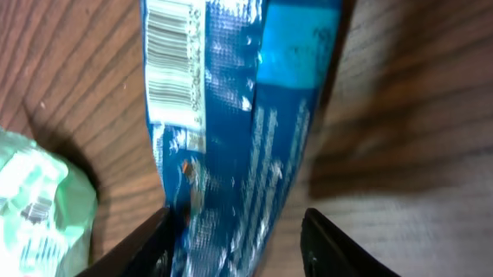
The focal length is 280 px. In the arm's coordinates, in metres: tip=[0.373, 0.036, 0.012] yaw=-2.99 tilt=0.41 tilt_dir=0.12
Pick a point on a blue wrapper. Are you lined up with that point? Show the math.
Blue wrapper: pixel (240, 21)
Going straight down, the gripper lands at: (235, 223)
Gap right in the image ≈ 0.003 m
Gap up in the image ≈ 0.065 m
Image right, in the arm's axes = (cos(yaw), sin(yaw)) = (cos(-2.99), sin(-2.99)) = (-0.989, -0.151)
Image up, in the arm's axes = (-sin(yaw), cos(yaw)) = (0.151, -0.989)
Move = gap right · image right + gap up · image up = 0.003 · (-0.989, -0.151) + 0.065 · (0.151, -0.989) = (0.007, -0.065) m
Goal = tip + move = (0.373, 0.036) + (0.007, -0.065) = (0.380, -0.029) m
Length of the move = √(0.007² + (-0.065)²) = 0.065 m
Lined up (within 0.02 m)? 0.065 ≥ 0.02, so no
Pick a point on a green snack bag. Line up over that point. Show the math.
Green snack bag: pixel (29, 196)
Going straight down, the gripper lands at: (235, 223)
Gap right in the image ≈ -0.113 m
Gap up in the image ≈ -0.023 m (as if seen from straight overhead; perspective puts the point's pixel above the landing spot)
Image right, in the arm's axes = (cos(yaw), sin(yaw)) = (cos(-2.99), sin(-2.99)) = (-0.989, -0.151)
Image up, in the arm's axes = (-sin(yaw), cos(yaw)) = (0.151, -0.989)
Move = gap right · image right + gap up · image up = -0.113 · (-0.989, -0.151) + (-0.023) · (0.151, -0.989) = (0.108, 0.040) m
Goal = tip + move = (0.373, 0.036) + (0.108, 0.040) = (0.481, 0.076) m
Length of the move = √(0.108² + 0.040²) = 0.115 m
Already lined up (within 0.02 m)? 0.115 ≥ 0.02, so no
